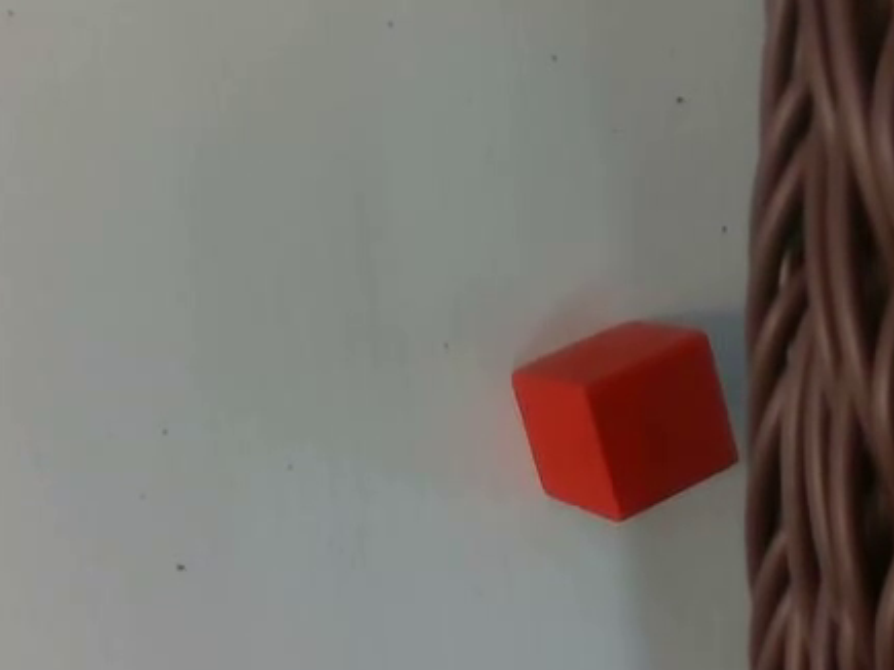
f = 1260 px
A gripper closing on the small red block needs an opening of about 1.6 inches.
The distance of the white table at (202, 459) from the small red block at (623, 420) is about 3.1 inches.
